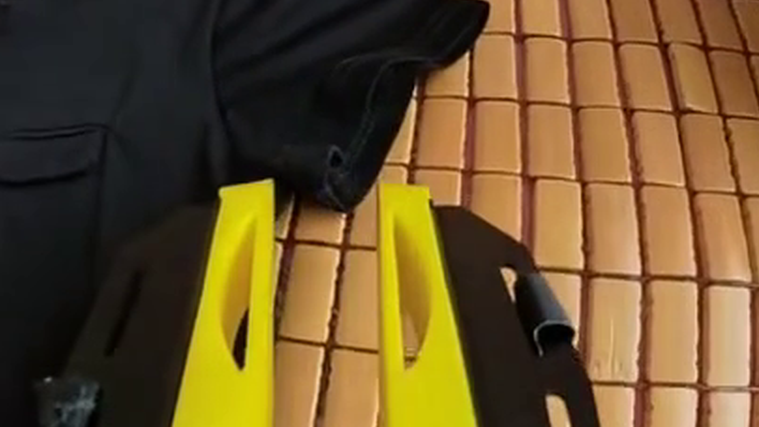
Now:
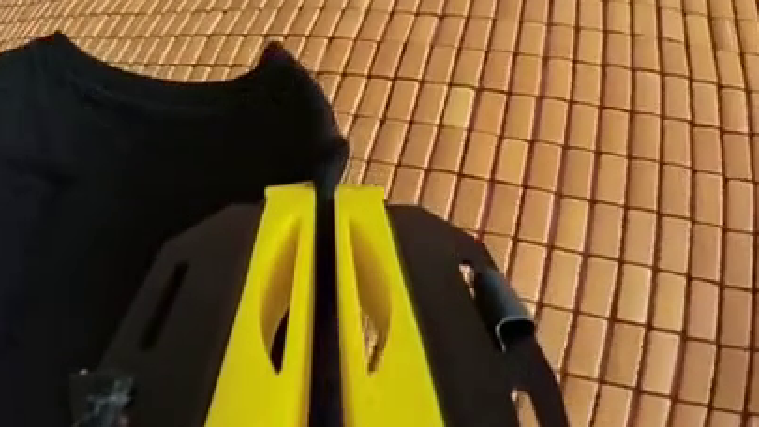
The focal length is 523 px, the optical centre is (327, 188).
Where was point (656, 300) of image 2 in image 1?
out of view
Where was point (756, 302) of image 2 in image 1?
out of view
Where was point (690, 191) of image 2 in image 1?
out of view
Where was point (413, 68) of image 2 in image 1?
out of view
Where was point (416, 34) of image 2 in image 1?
out of view
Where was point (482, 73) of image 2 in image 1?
out of view
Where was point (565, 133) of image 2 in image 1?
out of view
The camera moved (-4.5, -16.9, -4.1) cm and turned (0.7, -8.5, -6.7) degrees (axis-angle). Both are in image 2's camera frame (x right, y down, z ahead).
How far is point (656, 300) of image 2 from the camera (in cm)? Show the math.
In image 1: out of view, so can't triangulate
Estimated depth ≈ 27.0 cm
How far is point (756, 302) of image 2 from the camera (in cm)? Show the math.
In image 1: out of view, so can't triangulate
Estimated depth ≈ 24.6 cm
